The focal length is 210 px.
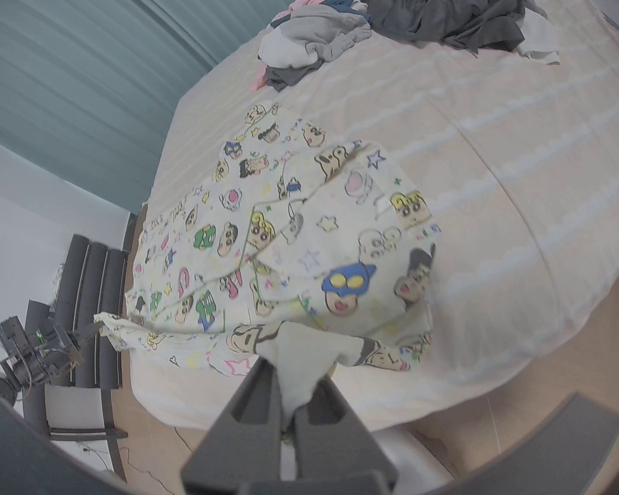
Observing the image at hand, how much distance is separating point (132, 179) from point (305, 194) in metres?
2.064

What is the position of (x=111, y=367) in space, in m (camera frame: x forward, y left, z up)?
(1.000, 1.428, -0.931)

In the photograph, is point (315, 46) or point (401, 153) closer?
point (401, 153)

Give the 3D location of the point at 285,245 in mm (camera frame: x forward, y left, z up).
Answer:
(240, 28, 3)

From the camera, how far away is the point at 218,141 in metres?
0.444

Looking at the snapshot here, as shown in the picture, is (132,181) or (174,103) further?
(132,181)

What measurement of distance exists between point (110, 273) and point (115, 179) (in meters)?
0.858

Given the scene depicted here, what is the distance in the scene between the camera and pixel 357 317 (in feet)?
0.602

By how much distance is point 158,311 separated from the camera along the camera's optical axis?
318mm

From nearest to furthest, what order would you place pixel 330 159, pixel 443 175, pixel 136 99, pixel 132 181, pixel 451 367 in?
pixel 451 367 → pixel 443 175 → pixel 330 159 → pixel 136 99 → pixel 132 181

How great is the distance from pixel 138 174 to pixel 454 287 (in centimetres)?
218.4

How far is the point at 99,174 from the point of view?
1.203m

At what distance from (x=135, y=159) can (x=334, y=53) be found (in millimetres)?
1827

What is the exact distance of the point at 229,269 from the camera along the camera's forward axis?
0.267 m

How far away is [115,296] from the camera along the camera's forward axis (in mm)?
1275

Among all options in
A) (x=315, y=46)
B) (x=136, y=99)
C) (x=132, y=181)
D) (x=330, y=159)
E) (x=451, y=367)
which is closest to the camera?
(x=451, y=367)

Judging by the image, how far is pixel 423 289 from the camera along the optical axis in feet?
0.566

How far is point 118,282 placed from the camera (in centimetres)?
133.8

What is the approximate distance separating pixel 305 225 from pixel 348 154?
99mm

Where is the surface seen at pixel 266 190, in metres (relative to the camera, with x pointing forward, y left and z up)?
(0.294, 0.063, 0.083)

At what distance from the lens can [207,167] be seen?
0.422 m

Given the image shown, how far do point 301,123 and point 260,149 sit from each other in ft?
0.277

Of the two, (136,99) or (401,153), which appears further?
(136,99)
